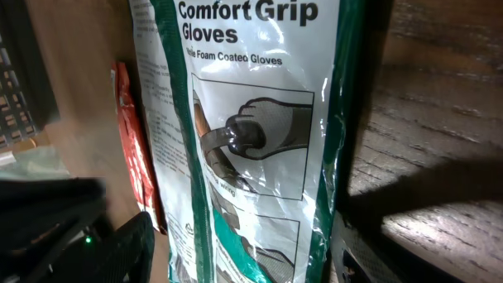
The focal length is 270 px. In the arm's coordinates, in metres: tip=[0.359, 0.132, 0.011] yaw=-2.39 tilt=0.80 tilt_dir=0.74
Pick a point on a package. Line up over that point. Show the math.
Package: pixel (242, 238)
Going straight down, the gripper lands at: (253, 218)
Error right in the image ≈ -0.005 m
Error up in the image ≈ -0.013 m
Image right, in the arm's axes = (cos(yaw), sin(yaw)) = (cos(-2.39), sin(-2.39)) = (-0.731, -0.683)
Image up, in the arm's axes = (-sin(yaw), cos(yaw)) = (0.683, -0.731)
Move = error right × image right + error up × image up = -0.005 × (-0.731, -0.683) + (-0.013) × (0.683, -0.731) = (-0.005, 0.013) m
New position = tip + move = (0.359, 0.132) + (-0.005, 0.013) = (0.354, 0.145) m
Length of the move = √((-0.005)² + 0.013²) = 0.014 m
Lined up before the move (within 0.02 m)? 0.014 < 0.02, so yes
